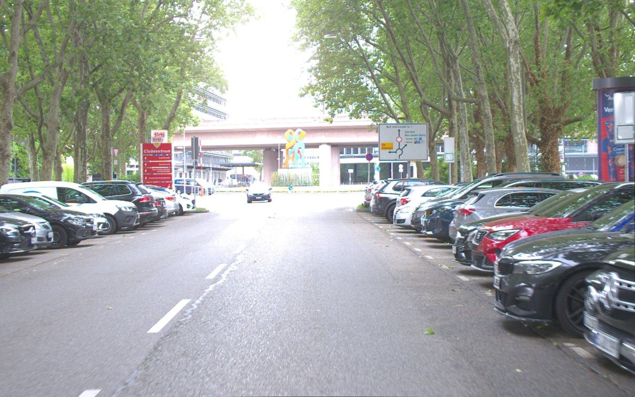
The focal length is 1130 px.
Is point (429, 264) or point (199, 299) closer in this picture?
point (199, 299)

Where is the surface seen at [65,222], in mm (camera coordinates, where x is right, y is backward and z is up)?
(-6196, -28165, -686)

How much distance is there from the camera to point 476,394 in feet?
26.6

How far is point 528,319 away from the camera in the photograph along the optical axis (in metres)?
10.9

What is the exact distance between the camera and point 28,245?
23.6 metres

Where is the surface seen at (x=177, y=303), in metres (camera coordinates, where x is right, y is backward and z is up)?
(-1.71, -14.04, -1.34)

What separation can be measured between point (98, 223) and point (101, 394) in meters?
20.8

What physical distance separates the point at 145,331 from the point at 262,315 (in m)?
1.74

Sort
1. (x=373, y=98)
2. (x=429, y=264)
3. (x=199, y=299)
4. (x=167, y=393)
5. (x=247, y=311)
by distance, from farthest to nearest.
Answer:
(x=373, y=98) → (x=429, y=264) → (x=199, y=299) → (x=247, y=311) → (x=167, y=393)

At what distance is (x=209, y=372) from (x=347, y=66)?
65.3 m

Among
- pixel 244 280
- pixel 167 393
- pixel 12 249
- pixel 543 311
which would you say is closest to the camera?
pixel 167 393

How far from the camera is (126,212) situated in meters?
35.7

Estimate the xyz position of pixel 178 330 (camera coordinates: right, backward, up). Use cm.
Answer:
(-138, -1137, -136)

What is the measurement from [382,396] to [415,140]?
49.5 m

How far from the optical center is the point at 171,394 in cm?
805

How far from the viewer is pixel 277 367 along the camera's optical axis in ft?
30.3

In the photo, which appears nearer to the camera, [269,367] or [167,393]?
[167,393]

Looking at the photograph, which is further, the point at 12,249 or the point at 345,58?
the point at 345,58

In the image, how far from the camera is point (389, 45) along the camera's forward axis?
69252 millimetres

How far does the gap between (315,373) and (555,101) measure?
60538 mm

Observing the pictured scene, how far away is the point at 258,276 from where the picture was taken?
18.0 metres

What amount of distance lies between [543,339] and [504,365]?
5.83 ft

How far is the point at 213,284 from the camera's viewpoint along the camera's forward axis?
16701mm
